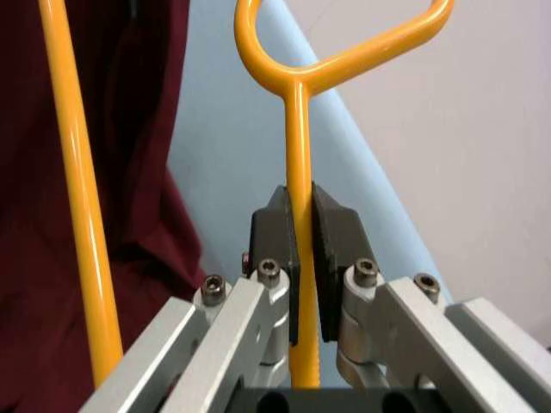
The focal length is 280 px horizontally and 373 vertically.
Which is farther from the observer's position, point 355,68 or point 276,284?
point 355,68

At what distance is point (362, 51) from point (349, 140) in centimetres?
41.8

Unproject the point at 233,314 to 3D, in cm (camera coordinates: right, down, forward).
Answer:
(-1.0, 2.0, 7.0)

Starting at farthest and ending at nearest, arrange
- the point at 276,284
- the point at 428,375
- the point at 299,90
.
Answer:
1. the point at 299,90
2. the point at 276,284
3. the point at 428,375

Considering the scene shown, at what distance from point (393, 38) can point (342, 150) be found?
406mm

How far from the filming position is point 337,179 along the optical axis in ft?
1.753

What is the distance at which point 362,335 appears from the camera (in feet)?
0.283

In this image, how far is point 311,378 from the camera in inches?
4.83

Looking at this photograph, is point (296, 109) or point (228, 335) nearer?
point (228, 335)

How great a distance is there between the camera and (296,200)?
0.414 feet

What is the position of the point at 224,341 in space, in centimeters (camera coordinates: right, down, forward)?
(-1.1, 2.3, 6.4)

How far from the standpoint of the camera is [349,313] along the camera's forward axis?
0.088 meters

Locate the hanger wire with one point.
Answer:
[297,173]

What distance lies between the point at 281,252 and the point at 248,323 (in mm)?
31

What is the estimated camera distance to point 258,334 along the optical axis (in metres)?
0.075

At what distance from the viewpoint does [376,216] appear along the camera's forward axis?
521 millimetres

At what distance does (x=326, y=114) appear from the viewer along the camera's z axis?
0.542 m
